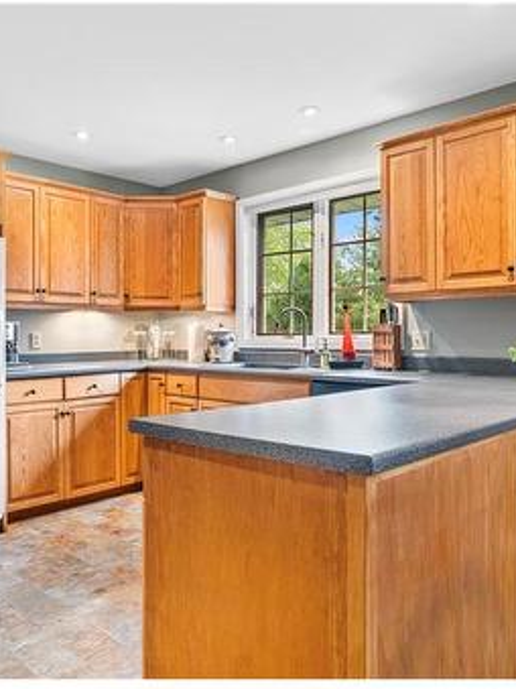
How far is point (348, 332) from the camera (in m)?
3.639
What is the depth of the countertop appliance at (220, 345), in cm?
444.1
